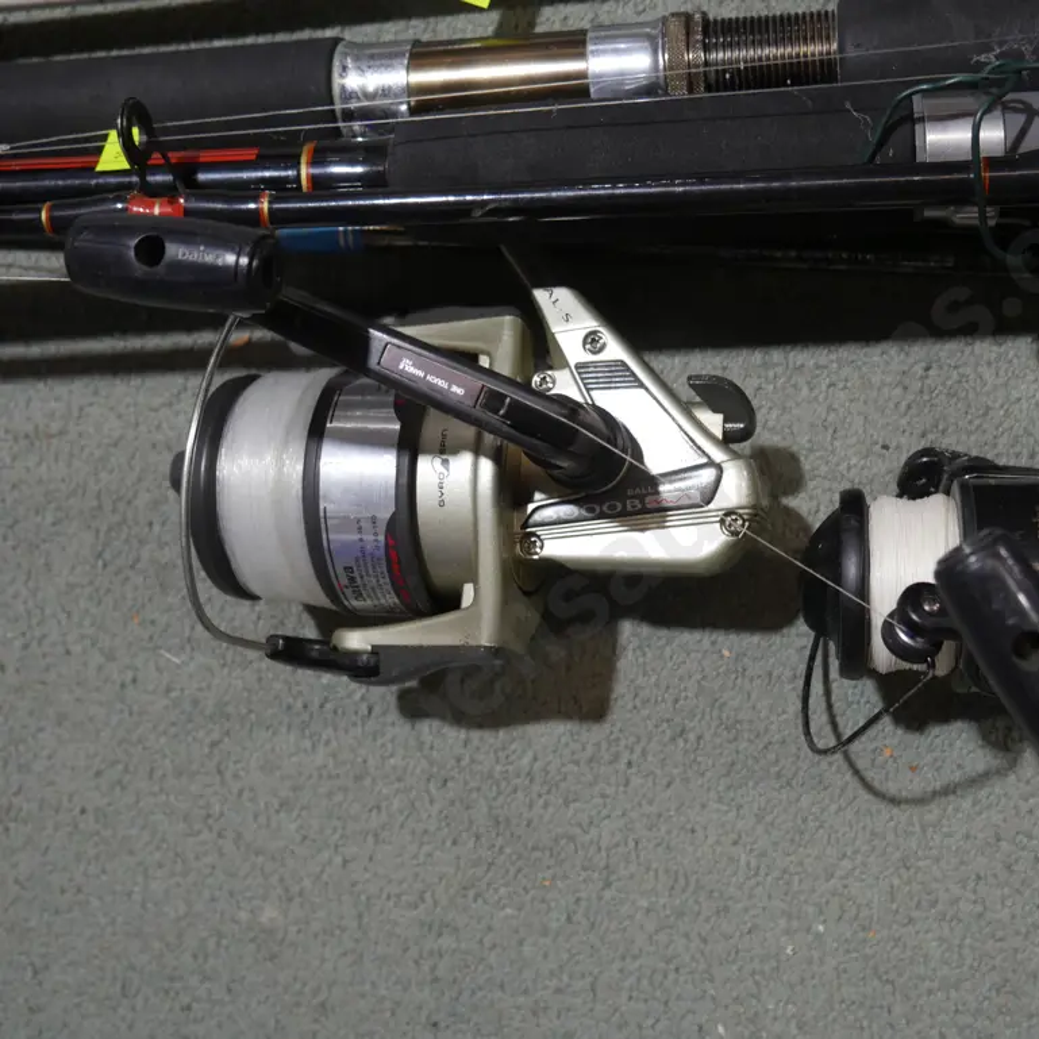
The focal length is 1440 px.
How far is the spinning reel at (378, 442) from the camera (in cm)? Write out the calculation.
Endpoints: (72, 281), (752, 413)
Real span ~ 17.5 cm
Span in the image = sqrt((752 - 72)**2 + (413 - 281)**2) = 693 px
Depth = focal length * real span / span in the image = 1440 * 17.5 / 693 = 36.4 cm
